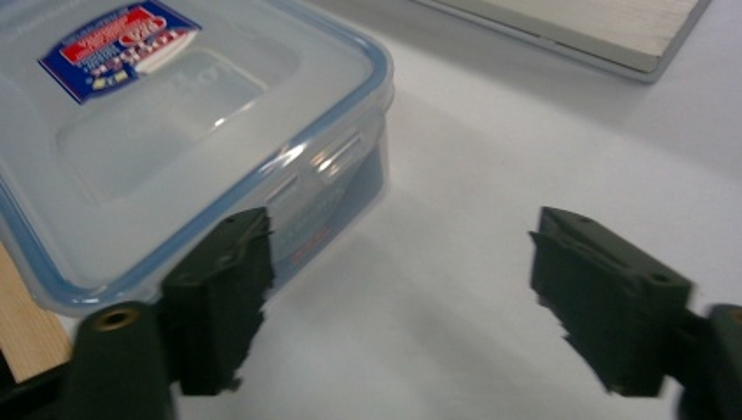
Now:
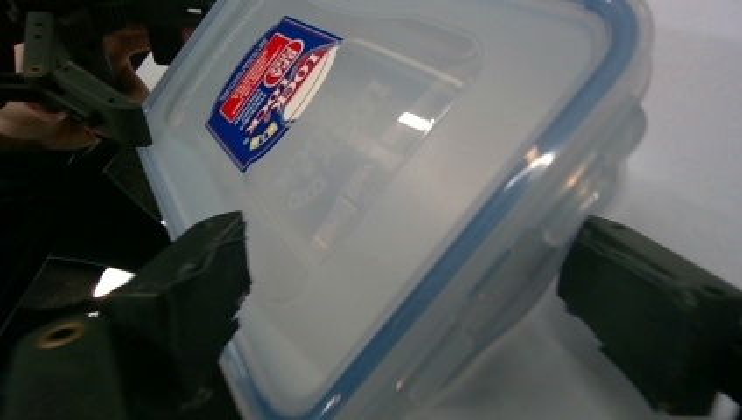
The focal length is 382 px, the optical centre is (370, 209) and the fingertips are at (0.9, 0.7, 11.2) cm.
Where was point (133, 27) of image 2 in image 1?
out of view
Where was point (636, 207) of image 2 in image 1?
[392, 204]
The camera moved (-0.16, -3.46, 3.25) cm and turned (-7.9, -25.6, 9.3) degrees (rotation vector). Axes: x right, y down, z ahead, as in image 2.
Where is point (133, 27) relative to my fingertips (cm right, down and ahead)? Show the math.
Match in image 1: out of view, so can't triangulate
Depth by eye ≈ 21.8 cm
Right of the camera ≈ -13.7 cm
Down from the camera ≈ -10.5 cm
Offset = (right, down, depth) − fingertips = (-13.7, -10.5, 21.8) − (0.9, 0.7, 11.2) = (-14.6, -11.2, 10.6) cm
Between the fingers? no
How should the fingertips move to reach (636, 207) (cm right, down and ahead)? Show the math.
Match in image 1: (392, 204)
Lens distortion: small
Without the rotation = (392, 204) rotated by (7.9, 25.6, -9.3) degrees = (576, 126)
Shift in y = 126 − 207 = -81 px
Pixels from centre = 126 − 209 = -83 px
Depth = (focal length × move down − pixels from centre × move ahead) / shift = (382 × (-3.46) − (-83) × 3.25) / (-81) = (-1321.72 − (-269.75)) / (-81) = -1051.97 / (-81) = 13.0 cm
Right of the camera = (x − centre x) × depth / focal length = (636 − 370) × 13.0 / 382 = 9.1 cm
Down from the camera = (y − centre y) × depth / focal length = (207 − 209) × 13.0 / 382 = -0.1 cm
Offset = (right, down, depth) − fingertips = (9.1, -0.1, 13.0) − (0.9, 0.7, 11.2) = (8.2, -0.8, 1.8) cm
Between the fingers? no
